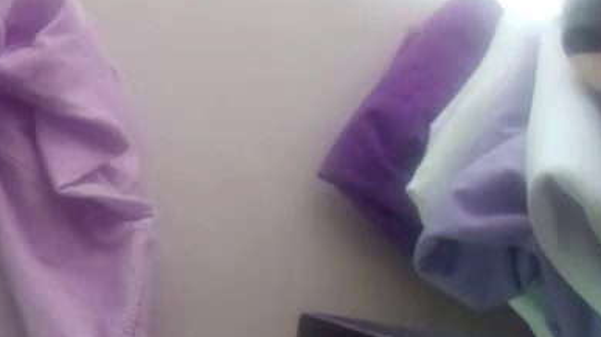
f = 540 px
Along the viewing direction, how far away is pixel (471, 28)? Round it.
The camera is 12 inches from pixel (471, 28).

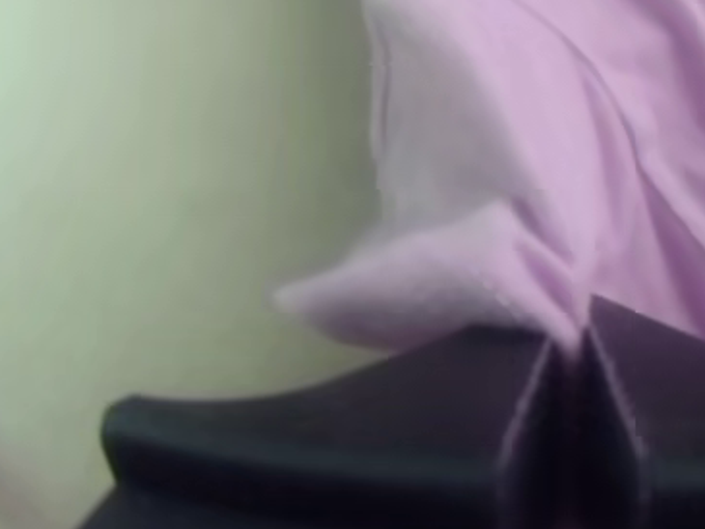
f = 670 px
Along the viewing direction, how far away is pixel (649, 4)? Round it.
The camera is 6 inches from pixel (649, 4).

